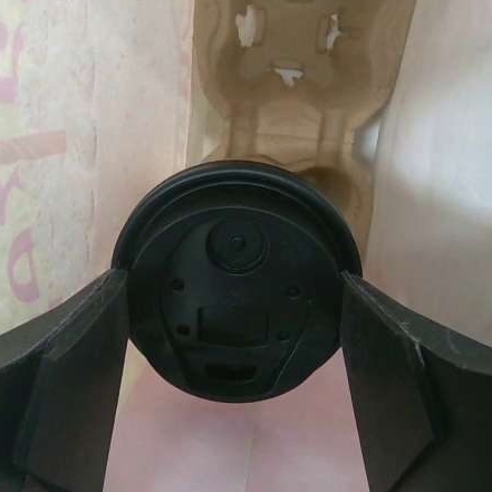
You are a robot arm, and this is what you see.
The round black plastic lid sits 13 mm from the gripper's fingertips.
